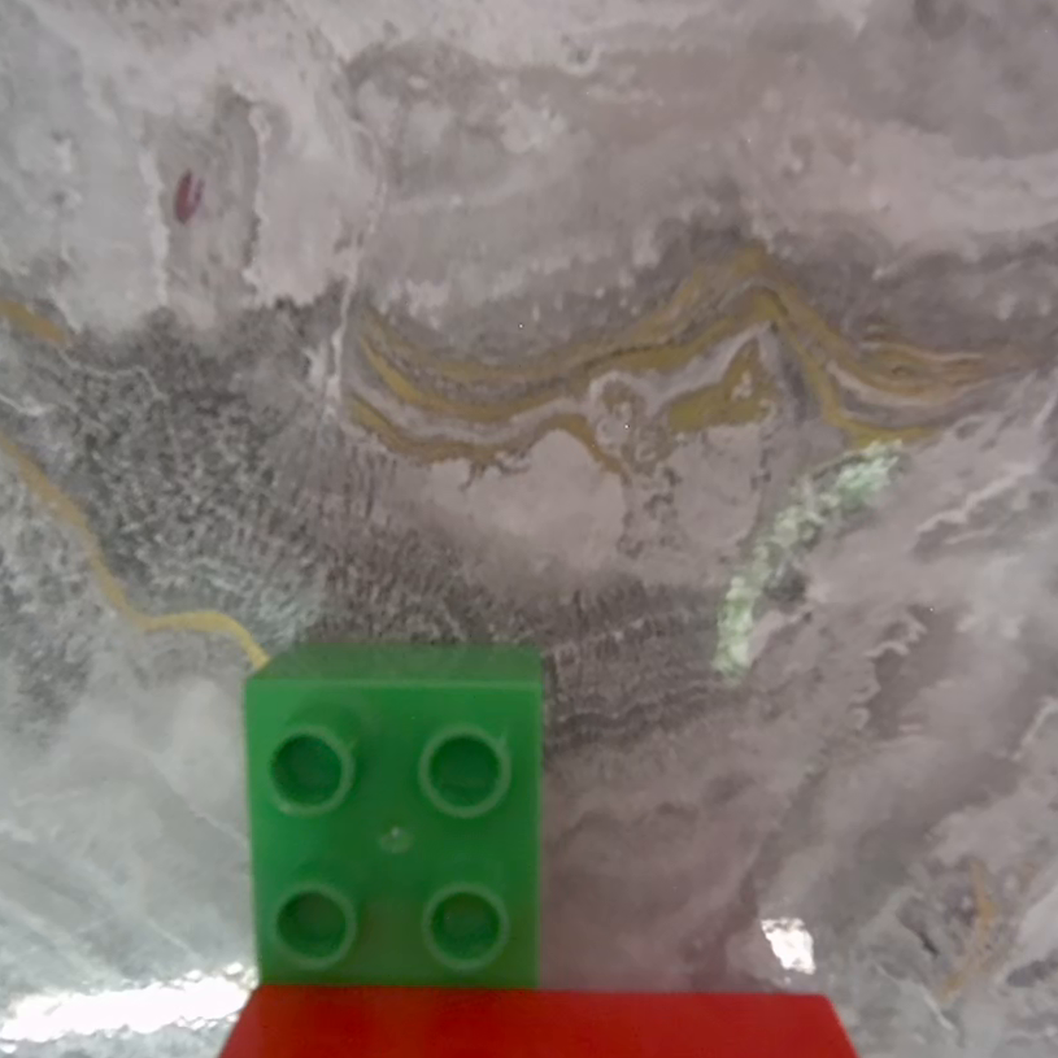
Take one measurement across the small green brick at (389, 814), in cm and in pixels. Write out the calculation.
Physical span ≈ 3.1 cm
Edge pixels: (249, 813), (538, 817)
Span in pixels = √((538 − 249)² + (817 − 813)²) = 289 px
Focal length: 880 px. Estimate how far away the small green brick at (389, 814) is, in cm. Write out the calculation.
Distance = focal length × physical span ÷ span in pixels = 880 × 3.1 ÷ 289 = 9.4 cm
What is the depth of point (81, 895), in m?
0.117
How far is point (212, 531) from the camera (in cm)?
10.9
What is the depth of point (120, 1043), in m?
0.120
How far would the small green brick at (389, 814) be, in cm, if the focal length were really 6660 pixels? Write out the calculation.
Distance = focal length × physical span ÷ span in pixels = 6660 × 3.1 ÷ 289 = 71.4 cm
